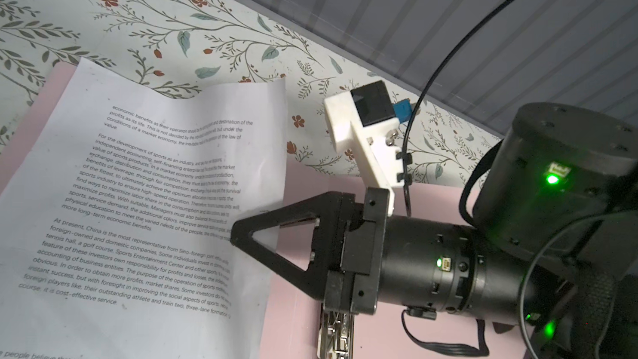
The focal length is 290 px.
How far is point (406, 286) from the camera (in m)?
0.17
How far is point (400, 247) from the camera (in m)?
0.17
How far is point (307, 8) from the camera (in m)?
0.42
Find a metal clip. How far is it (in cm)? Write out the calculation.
Position in the image: (335, 345)
Opposite edges: (317, 346), (352, 348)
Size in pixels = √((352 - 317)² + (348 - 346)²) = 35 px
True size ≈ 3.1 cm
Distance = focal length · true size / size in pixels = 290 · 3.1 / 35 = 25.7 cm
